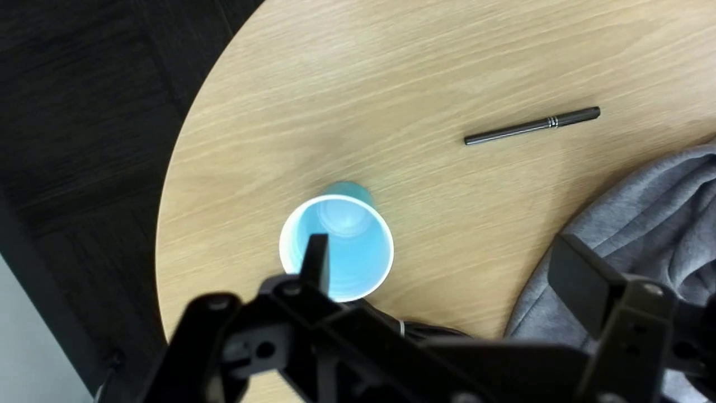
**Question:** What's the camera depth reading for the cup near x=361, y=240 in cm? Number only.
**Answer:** 42.1

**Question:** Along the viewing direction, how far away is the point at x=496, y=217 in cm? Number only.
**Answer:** 45.8

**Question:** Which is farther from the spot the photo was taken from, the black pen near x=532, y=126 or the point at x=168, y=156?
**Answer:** point at x=168, y=156

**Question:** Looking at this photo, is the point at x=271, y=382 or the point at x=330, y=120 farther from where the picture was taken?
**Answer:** point at x=271, y=382

